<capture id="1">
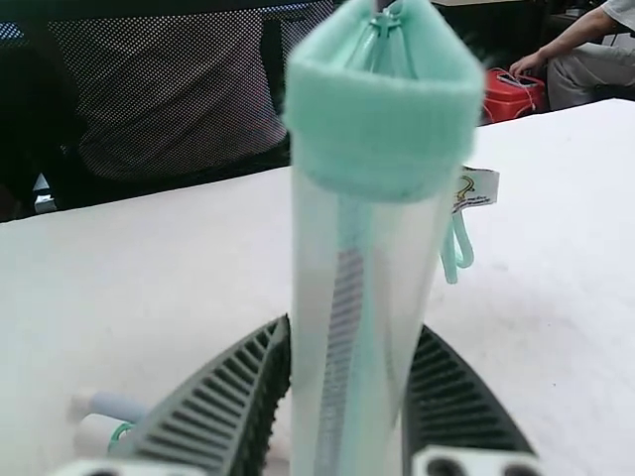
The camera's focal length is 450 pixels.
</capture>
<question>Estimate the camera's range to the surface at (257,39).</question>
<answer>From the viewpoint of this photo, the surface at (257,39) is 55.8 centimeters away.</answer>
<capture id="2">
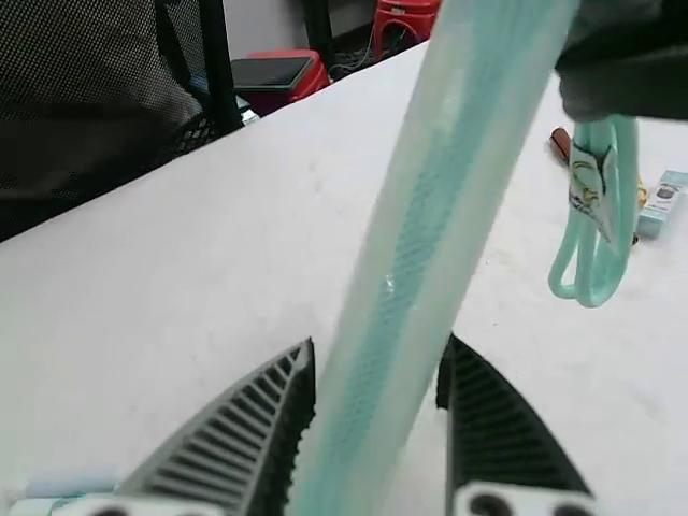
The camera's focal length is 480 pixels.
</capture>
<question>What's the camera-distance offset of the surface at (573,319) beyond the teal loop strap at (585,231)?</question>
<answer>The distance from the camera to the surface at (573,319) exceeds that to the teal loop strap at (585,231) by 10.2 centimeters.</answer>
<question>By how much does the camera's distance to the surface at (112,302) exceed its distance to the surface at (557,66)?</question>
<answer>Relative to the camera, the surface at (112,302) is deeper than the surface at (557,66) by 24.7 centimeters.</answer>
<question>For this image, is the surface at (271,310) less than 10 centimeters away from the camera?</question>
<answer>no</answer>
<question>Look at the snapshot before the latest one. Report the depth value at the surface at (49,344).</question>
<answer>From the look of it, the surface at (49,344) is 30.6 centimeters from the camera.</answer>
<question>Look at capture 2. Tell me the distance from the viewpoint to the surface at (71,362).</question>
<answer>In camera coordinates, the surface at (71,362) has a depth of 32.7 centimeters.</answer>
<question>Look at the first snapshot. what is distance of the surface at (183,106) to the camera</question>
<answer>The camera is separated from the surface at (183,106) by 56.7 centimeters.</answer>
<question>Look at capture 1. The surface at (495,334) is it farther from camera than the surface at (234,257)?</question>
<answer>no</answer>
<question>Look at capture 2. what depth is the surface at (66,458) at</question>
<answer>The z-distance from the camera to the surface at (66,458) is 27.4 centimeters.</answer>
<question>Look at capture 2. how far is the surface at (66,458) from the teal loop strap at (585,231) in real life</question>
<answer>As the crow flies, the teal loop strap at (585,231) to the surface at (66,458) is 29.1 centimeters.</answer>
